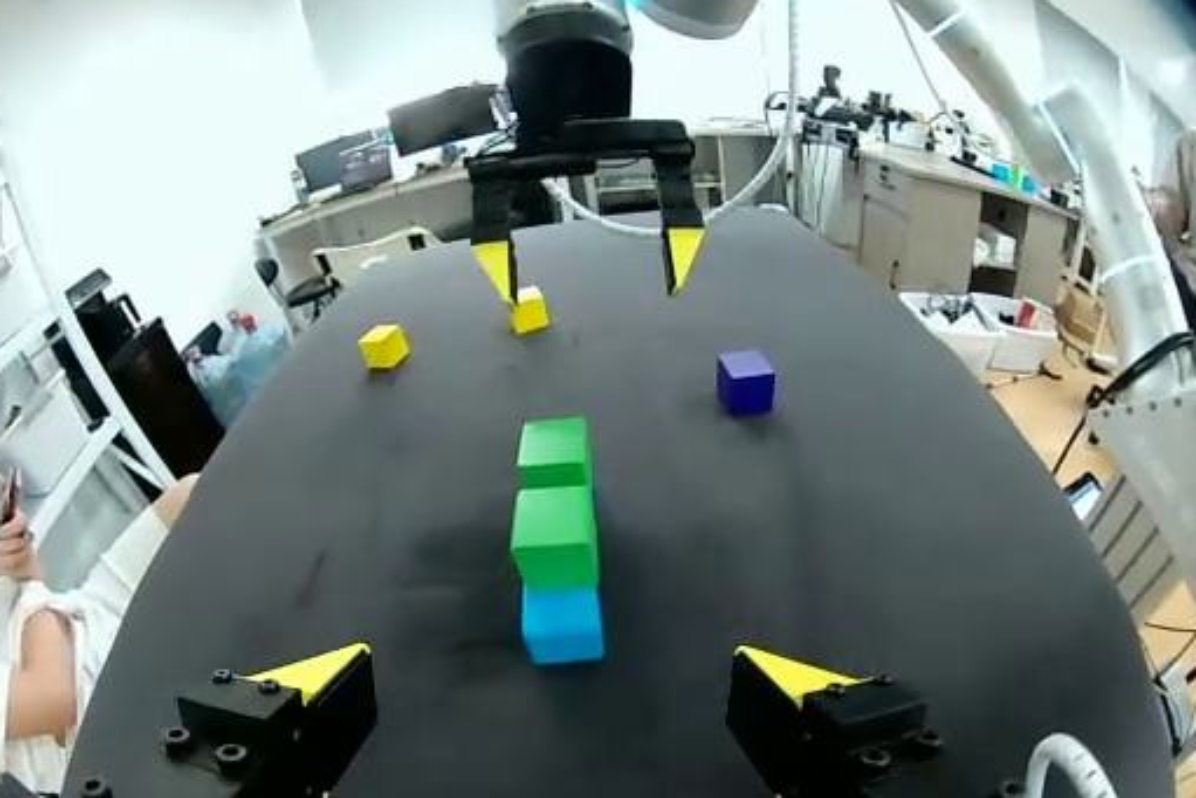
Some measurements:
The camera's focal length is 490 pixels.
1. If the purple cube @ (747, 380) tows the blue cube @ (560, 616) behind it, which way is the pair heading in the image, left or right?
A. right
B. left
A
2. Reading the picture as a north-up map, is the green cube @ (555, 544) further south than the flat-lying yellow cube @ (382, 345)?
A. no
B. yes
B
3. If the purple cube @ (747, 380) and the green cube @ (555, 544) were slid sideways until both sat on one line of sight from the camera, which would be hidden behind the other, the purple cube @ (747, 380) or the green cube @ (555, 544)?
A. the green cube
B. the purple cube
B
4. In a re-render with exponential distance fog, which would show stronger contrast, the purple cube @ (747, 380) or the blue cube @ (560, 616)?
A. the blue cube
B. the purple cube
A
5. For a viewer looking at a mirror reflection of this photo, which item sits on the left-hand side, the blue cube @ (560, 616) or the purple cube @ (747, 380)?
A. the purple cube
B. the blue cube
A
